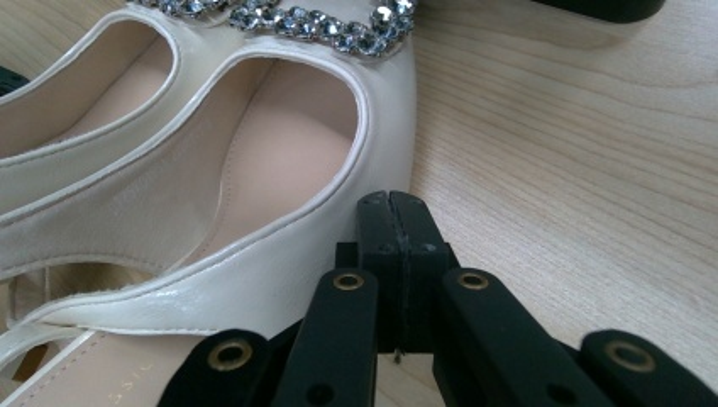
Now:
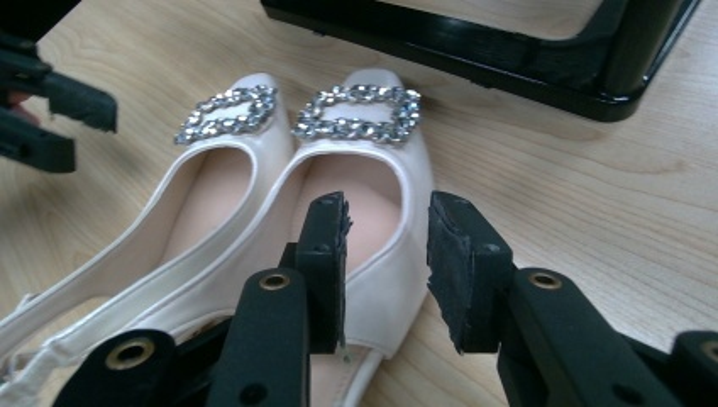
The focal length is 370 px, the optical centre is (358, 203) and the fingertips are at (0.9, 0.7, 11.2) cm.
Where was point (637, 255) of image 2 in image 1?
[662, 194]
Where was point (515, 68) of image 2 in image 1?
out of view
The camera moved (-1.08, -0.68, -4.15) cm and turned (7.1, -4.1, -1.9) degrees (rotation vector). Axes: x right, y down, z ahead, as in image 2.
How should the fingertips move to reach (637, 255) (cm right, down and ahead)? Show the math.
In image 1: (662, 194)
Lens distortion: small
With the camera's turn undone = (662, 194) rotated by (-7.1, 4.1, 1.9) degrees = (711, 252)
Parallax in x = 711 − 637 = 74 px
Pixels from centre = 711 − 358 = 353 px
Depth = (focal length × move right − pixels from centre × move ahead) / parallax = (370 × (-1.08) − 353 × (-4.15)) / 74 = (-399.6 − (-1464.95)) / 74 = 1065.35 / 74 = 14.4 cm
Right of the camera = (x − centre x) × depth / focal length = (637 − 358) × 14.4 / 370 = 10.9 cm
Down from the camera = (y − centre y) × depth / focal length = (255 − 203) × 14.4 / 370 = 2.0 cm
Offset = (right, down, depth) − fingertips = (10.9, 2.0, 14.4) − (0.9, 0.7, 11.2) = (10.0, 1.3, 3.2) cm
Between the fingers? no
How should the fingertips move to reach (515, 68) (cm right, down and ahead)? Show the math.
In image 1: out of view, so can't triangulate
Depth ≈ 18.7 cm
Right of the camera = (x − centre x) × depth / focal length = (515 − 358) × 18.7 / 370 = 7.9 cm
Down from the camera = (y − centre y) × depth / focal length = (68 − 203) × 18.7 / 370 = -6.8 cm
Offset = (right, down, depth) − fingertips = (7.9, -6.8, 18.7) − (0.9, 0.7, 11.2) = (7.0, -7.5, 7.5) cm
Between the fingers? no
